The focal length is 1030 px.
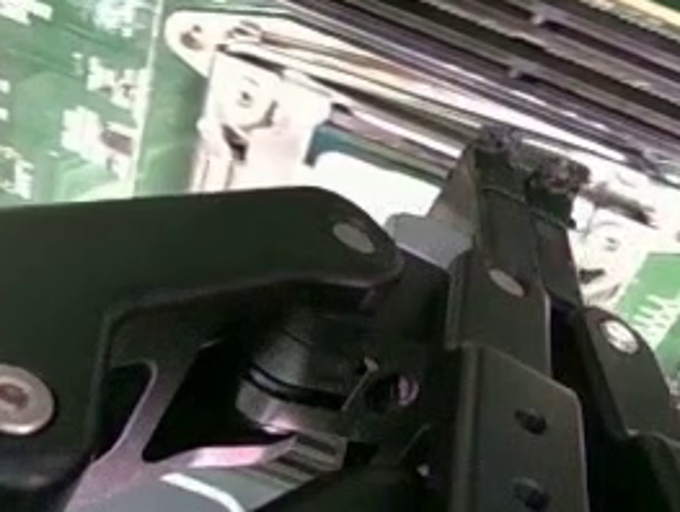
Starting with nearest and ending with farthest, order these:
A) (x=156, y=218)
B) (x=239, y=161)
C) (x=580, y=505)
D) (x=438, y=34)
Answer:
(x=580, y=505) → (x=156, y=218) → (x=438, y=34) → (x=239, y=161)

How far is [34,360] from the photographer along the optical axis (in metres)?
0.078

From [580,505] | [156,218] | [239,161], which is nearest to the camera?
[580,505]

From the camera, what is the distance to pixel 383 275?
0.366 ft

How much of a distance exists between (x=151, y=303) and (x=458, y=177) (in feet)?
0.237

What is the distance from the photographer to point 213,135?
18.9 cm

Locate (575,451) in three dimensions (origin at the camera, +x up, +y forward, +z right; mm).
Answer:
(-17, 89, 21)

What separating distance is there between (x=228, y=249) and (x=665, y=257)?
109 millimetres

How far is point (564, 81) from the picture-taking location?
164 millimetres

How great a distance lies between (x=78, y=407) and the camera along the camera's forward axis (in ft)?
0.248

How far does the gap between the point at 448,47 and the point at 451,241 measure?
0.047 m

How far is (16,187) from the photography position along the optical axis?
218 millimetres

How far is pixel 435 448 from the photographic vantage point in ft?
0.288

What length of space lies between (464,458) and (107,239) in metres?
0.038

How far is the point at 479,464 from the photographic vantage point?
3.19 inches

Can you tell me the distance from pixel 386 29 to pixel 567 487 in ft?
0.335

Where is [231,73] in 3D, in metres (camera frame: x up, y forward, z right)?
(0.031, 0.180, -0.018)

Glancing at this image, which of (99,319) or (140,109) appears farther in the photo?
(140,109)

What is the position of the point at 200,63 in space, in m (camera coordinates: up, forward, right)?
(0.034, 0.184, -0.024)

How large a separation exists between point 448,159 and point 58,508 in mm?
116

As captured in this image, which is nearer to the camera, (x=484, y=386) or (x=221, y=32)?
(x=484, y=386)

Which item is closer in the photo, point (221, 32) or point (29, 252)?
point (29, 252)

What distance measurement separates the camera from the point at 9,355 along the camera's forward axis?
77 millimetres
